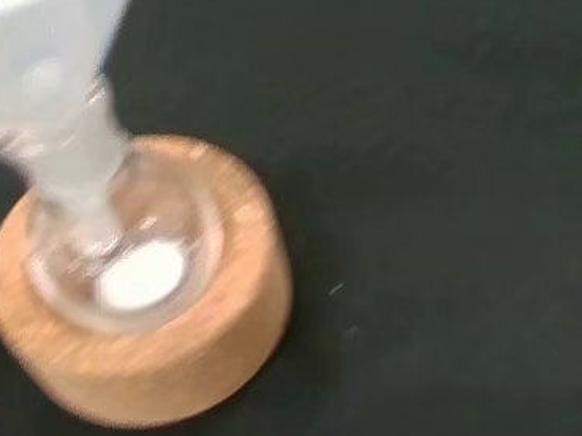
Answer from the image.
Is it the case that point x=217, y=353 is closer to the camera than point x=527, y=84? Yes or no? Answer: yes
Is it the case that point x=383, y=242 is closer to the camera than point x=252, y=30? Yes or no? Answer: yes
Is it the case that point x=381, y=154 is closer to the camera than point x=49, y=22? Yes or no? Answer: no
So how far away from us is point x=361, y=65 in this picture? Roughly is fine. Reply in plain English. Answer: The camera is separated from point x=361, y=65 by 322 millimeters.
